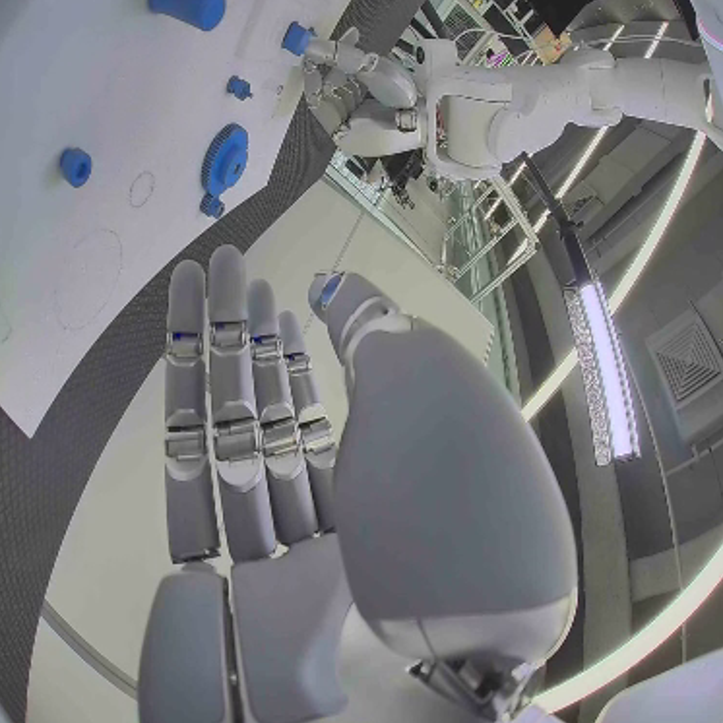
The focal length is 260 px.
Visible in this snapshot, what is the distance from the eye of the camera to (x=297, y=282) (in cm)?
125.0

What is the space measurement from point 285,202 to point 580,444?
2.572 m

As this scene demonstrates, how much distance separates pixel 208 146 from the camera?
18.5 cm

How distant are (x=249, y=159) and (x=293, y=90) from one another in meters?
0.090

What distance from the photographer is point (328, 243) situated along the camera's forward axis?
1324 millimetres

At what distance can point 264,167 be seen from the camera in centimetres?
33.1

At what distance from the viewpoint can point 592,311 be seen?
1.659 feet

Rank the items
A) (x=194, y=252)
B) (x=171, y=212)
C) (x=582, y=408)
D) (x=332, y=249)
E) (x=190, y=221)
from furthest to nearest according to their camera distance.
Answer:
1. (x=582, y=408)
2. (x=332, y=249)
3. (x=194, y=252)
4. (x=190, y=221)
5. (x=171, y=212)

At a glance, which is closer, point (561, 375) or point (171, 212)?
point (171, 212)

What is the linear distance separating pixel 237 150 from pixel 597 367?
2.500 feet

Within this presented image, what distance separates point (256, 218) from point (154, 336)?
0.842 feet

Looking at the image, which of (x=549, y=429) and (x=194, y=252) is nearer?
(x=194, y=252)

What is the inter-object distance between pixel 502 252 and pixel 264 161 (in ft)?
12.712

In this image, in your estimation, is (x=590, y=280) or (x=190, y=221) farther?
(x=590, y=280)

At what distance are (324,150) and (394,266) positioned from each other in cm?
79.5

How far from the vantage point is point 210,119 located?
0.539ft

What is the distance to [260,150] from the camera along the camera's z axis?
0.286 meters

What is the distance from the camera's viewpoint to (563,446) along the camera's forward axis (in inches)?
73.66

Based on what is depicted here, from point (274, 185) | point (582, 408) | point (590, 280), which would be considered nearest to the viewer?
point (274, 185)

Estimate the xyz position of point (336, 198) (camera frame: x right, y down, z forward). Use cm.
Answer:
(-13.2, -68.1, 127.2)

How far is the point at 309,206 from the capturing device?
49.60 inches

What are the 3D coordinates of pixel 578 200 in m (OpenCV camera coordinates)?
(3.191, -1.954, 2.821)

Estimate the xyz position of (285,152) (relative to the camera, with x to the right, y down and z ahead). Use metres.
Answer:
(-0.124, -0.277, 0.372)
